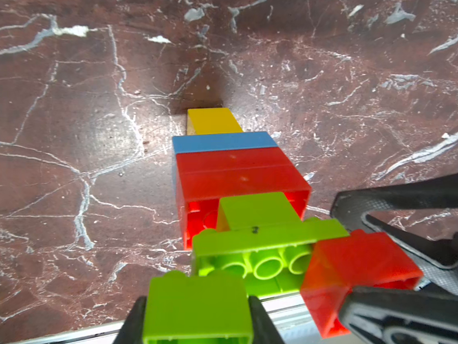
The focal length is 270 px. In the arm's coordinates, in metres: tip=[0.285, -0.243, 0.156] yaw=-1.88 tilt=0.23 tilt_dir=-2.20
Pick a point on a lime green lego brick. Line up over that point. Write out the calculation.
Lime green lego brick: at (261, 209)
Going straight down, the gripper lands at: (197, 307)
Gap right in the image: about 0.035 m
Gap up in the image: about 0.010 m
Image right, in the arm's axes = (cos(yaw), sin(yaw)) = (cos(-1.88), sin(-1.88)) = (-0.304, -0.953)
Image up, in the arm's axes = (-sin(yaw), cos(yaw)) = (0.953, -0.304)
Move = gap right * image right + gap up * image up = 0.035 * (-0.304, -0.953) + 0.010 * (0.953, -0.304) = (-0.001, -0.036) m
New position = tip + move = (0.285, -0.243) + (-0.001, -0.036) = (0.284, -0.279) m
Distance to move = sqrt((-0.001)^2 + (-0.036)^2) = 0.036 m
Lined up before the move (within 0.02 m)? 0.036 >= 0.02, so no
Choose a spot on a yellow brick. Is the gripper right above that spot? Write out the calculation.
Yellow brick: at (207, 120)
Going straight down, the gripper lands at: (197, 307)
Gap right in the image: about 0.032 m
Gap up in the image: about 0.010 m
Image right, in the arm's axes = (cos(yaw), sin(yaw)) = (cos(-1.88), sin(-1.88)) = (-0.304, -0.953)
Image up, in the arm's axes = (-sin(yaw), cos(yaw)) = (0.953, -0.304)
Move = gap right * image right + gap up * image up = 0.032 * (-0.304, -0.953) + 0.010 * (0.953, -0.304) = (0.000, -0.034) m
New position = tip + move = (0.285, -0.243) + (0.000, -0.034) = (0.285, -0.277) m
Distance to move = sqrt(0.000^2 + (-0.034)^2) = 0.034 m
Lined up (within 0.02 m)? 0.034 >= 0.02, so no
